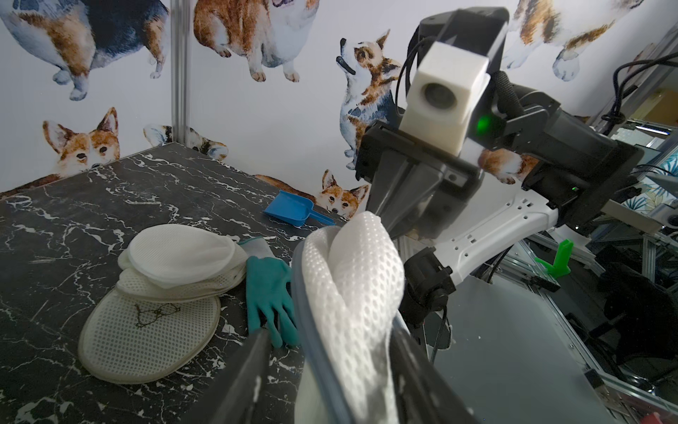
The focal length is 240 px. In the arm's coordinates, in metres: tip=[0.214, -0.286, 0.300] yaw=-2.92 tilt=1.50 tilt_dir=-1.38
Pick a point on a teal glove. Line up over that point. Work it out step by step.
Teal glove: at (269, 272)
Where the gripper would land: (331, 341)
Offset right in the image ≈ -0.032 m
Offset up in the image ≈ 0.282 m
Image right, in the arm's axes = (cos(yaw), sin(yaw)) = (cos(-2.92), sin(-2.92)) = (-0.976, -0.220)
Image up, in the arm's axes = (-sin(yaw), cos(yaw)) = (0.220, -0.976)
Move = offset right · image right + offset up · image up = -0.032 · (-0.976, -0.220) + 0.282 · (0.220, -0.976) = (0.093, -0.268) m
Goal = tip + move = (0.214, -0.286) + (0.093, -0.268) = (0.307, -0.554) m
Length of the move = √(0.093² + (-0.268)²) = 0.284 m
Already lined up (within 0.02 m)? 0.284 ≥ 0.02, so no
